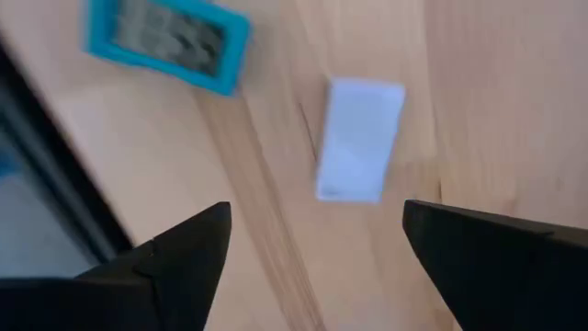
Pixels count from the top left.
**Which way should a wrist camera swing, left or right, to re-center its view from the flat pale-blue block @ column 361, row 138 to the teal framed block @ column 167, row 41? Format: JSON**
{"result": "left"}

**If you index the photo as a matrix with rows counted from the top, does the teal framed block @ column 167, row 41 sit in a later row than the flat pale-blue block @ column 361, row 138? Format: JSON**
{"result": "no"}

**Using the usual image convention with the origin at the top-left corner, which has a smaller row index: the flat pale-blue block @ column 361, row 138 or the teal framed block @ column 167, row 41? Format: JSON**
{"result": "the teal framed block"}

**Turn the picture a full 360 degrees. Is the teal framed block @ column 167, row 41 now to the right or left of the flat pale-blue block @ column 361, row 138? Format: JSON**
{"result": "left"}

